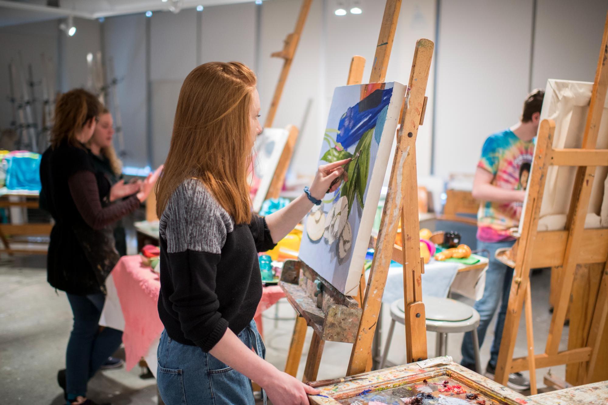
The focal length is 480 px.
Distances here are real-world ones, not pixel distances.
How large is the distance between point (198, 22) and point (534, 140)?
503 centimetres

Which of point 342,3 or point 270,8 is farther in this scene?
point 270,8

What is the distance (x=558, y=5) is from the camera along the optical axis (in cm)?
408

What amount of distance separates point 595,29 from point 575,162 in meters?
2.80

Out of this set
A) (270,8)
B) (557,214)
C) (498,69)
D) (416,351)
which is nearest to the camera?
(416,351)

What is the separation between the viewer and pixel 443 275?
2270 millimetres

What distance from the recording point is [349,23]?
16.0 ft

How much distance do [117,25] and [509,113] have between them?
5.93 m

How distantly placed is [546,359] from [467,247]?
600mm

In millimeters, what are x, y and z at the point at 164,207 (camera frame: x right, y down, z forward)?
(-300, 10, 1042)

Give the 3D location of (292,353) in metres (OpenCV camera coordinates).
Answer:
(-0.04, 0.56, 1.79)

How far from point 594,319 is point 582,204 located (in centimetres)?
56

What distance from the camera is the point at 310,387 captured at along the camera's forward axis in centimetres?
111

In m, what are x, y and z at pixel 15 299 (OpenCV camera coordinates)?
(-2.33, 0.78, 3.91)

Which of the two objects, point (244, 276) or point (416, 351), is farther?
point (416, 351)

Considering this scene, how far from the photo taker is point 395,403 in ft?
3.64

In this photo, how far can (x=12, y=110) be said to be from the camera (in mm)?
6914

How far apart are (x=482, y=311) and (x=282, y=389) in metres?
1.80

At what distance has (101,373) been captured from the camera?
2.73 metres

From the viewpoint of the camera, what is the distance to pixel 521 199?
238 cm

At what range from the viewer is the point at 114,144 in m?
7.38

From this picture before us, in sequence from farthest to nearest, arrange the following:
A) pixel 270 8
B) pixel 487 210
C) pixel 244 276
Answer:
pixel 270 8
pixel 487 210
pixel 244 276

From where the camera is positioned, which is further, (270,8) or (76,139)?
(270,8)
